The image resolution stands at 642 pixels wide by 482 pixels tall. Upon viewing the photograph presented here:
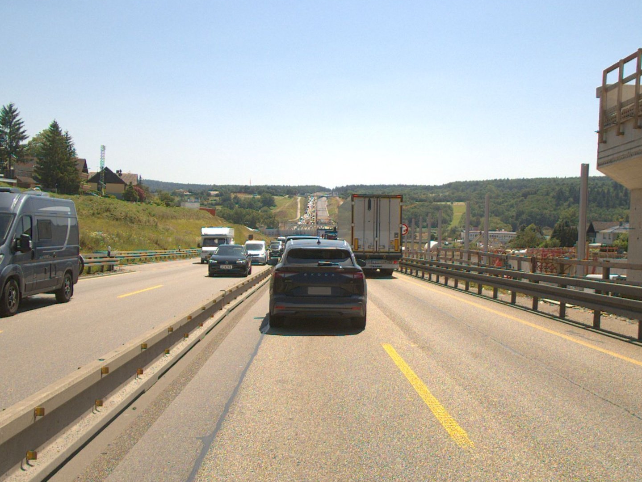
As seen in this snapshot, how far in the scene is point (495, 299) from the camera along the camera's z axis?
21370 mm

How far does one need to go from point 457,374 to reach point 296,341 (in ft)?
11.4

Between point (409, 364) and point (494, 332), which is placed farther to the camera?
point (494, 332)

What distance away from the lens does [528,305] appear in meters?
19.4

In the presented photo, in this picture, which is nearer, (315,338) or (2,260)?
(315,338)

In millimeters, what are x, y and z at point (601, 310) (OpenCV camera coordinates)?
(5730, 1354, 14705)

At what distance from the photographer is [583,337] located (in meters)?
12.6

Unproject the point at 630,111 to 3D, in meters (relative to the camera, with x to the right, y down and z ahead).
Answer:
(8.56, -3.42, 19.89)

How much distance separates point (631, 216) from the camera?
72.0 ft

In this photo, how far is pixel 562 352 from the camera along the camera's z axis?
35.6 feet

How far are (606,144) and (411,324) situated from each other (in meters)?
10.6

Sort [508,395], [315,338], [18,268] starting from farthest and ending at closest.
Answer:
1. [18,268]
2. [315,338]
3. [508,395]

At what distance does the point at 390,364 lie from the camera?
31.0 ft

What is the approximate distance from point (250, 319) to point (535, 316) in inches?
254

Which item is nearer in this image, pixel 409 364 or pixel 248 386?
pixel 248 386

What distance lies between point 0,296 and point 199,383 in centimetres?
839

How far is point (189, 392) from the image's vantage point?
7477 millimetres

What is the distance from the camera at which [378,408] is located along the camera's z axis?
692 cm

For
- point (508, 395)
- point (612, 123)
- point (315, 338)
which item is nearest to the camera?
point (508, 395)

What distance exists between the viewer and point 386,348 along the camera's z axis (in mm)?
10980

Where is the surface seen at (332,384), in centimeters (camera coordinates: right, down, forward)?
(13, 153, 806)

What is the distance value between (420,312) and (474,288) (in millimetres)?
10835

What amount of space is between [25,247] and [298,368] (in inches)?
344
